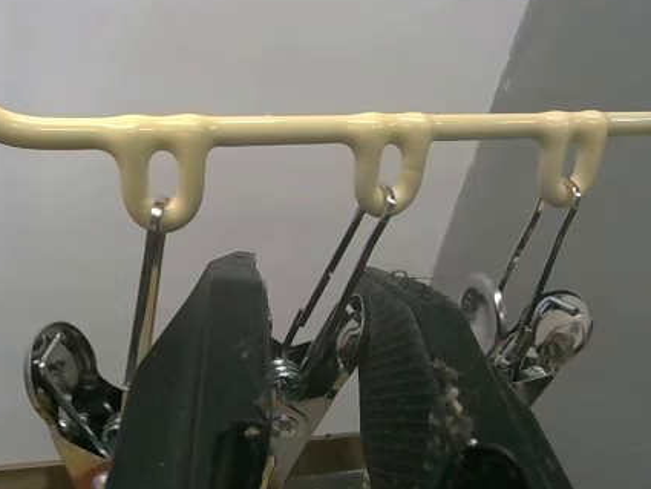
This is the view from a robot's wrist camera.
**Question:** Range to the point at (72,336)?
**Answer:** About 133 mm.

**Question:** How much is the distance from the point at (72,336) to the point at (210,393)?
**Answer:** About 82 mm.

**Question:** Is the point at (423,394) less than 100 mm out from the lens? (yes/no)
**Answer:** Yes.

